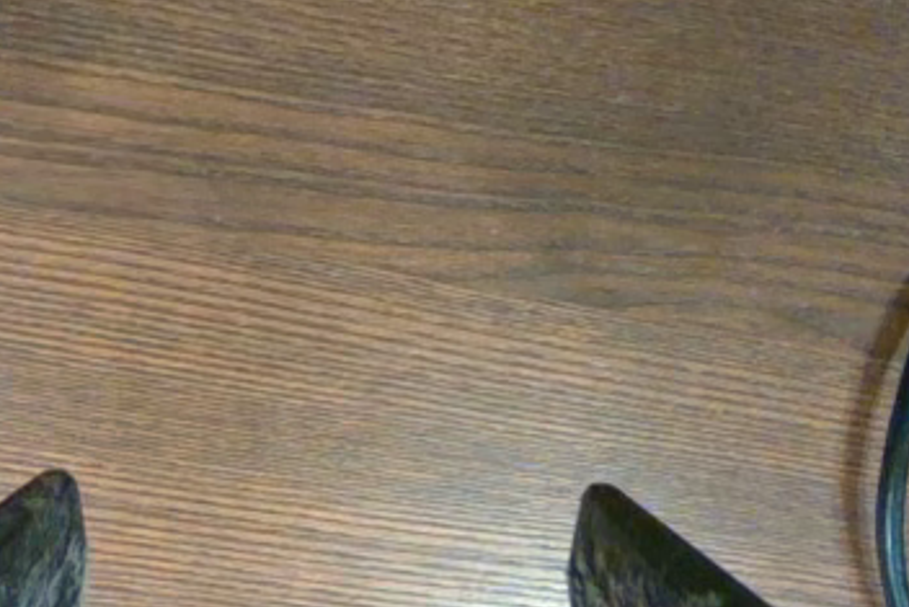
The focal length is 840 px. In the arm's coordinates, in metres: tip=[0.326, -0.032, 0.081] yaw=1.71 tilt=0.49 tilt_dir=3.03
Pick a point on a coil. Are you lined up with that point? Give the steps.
Coil: pixel (905, 442)
Spot straight below the gripper: (286, 385)
Error right in the image ≈ 0.151 m
Error up in the image ≈ -0.016 m
Image right, in the arm's axes = (cos(yaw), sin(yaw)) = (cos(1.71), sin(1.71)) = (-0.139, 0.990)
Image up, in the arm's axes = (-sin(yaw), cos(yaw)) = (-0.990, -0.139)
Move = error right × image right + error up × image up = 0.151 × (-0.139, 0.990) + (-0.016) × (-0.990, -0.139) = (-0.005, 0.152) m
Target = tip + move = (0.326, -0.032) + (-0.005, 0.152) = (0.321, 0.120) m
Distance to move = √((-0.005)² + 0.152²) = 0.152 m
Lined up (within 0.02 m)? 0.152 ≥ 0.02, so no
